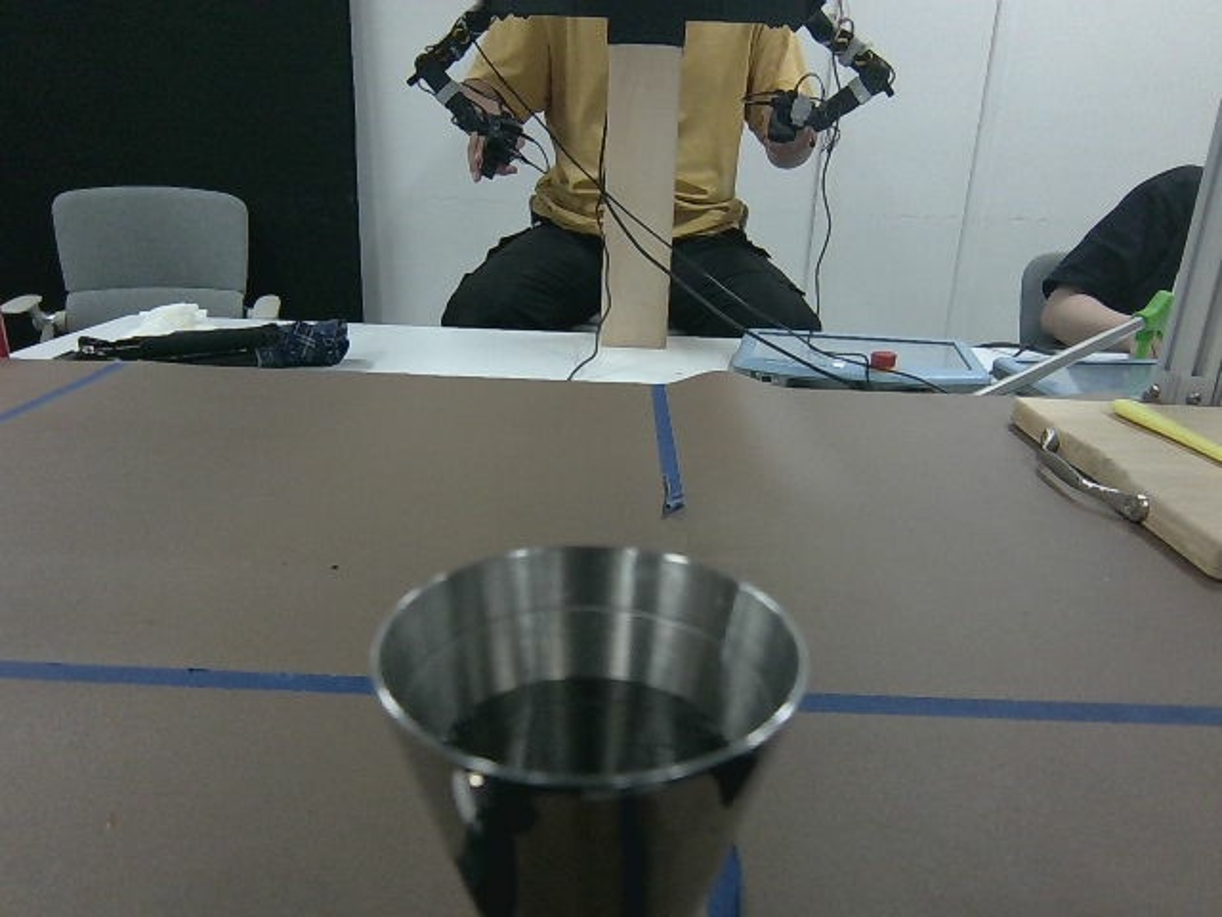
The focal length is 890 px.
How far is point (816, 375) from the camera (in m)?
1.034
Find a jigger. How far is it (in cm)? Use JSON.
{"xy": [587, 702], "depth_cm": 11.7}
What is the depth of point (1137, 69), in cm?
232.5
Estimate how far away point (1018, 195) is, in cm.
243.0
